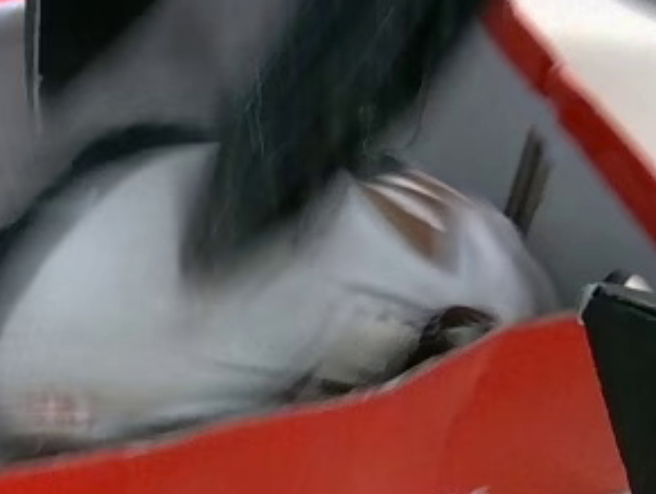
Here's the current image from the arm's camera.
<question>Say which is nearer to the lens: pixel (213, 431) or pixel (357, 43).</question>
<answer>pixel (357, 43)</answer>
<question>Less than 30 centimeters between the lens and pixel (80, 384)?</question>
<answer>yes</answer>
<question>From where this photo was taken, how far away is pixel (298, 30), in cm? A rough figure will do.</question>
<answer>approximately 12 centimeters</answer>
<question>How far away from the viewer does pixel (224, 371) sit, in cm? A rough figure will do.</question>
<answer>approximately 16 centimeters</answer>
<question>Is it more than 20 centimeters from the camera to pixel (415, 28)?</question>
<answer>no</answer>
